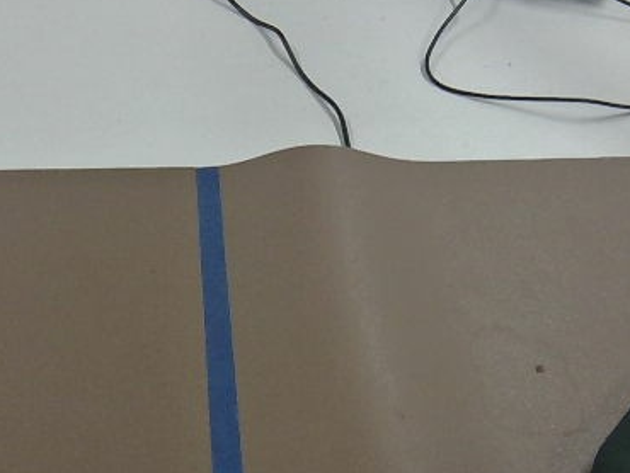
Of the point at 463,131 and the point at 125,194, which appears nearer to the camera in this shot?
the point at 125,194

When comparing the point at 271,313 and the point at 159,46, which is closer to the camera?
the point at 271,313

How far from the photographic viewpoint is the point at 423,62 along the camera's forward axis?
24.10 inches

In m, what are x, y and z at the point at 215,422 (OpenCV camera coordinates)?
(-0.035, 0.065, 0.273)

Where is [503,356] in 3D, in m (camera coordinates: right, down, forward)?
(0.073, 0.046, 0.304)

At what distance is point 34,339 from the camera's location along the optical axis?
29.0cm

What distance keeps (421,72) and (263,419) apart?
15.38 inches

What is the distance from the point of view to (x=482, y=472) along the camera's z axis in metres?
0.27

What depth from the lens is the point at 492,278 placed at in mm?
330

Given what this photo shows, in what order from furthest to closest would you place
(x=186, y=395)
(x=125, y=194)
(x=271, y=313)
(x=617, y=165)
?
(x=617, y=165), (x=125, y=194), (x=271, y=313), (x=186, y=395)

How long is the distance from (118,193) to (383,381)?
5.60 inches

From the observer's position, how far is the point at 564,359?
306 millimetres

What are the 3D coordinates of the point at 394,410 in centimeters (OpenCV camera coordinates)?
(2.9, 6.3, 28.3)

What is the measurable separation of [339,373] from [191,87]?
0.33 m

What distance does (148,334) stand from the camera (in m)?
0.30

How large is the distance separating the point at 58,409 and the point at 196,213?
0.10 metres

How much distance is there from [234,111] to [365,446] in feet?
1.08

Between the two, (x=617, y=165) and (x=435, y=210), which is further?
(x=617, y=165)

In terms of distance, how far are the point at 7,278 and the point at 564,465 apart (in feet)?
0.72

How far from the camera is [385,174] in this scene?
36.4 centimetres

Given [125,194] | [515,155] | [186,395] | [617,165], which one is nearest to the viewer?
[186,395]

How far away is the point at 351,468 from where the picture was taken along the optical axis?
0.872 feet

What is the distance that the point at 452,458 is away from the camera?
27.2 cm
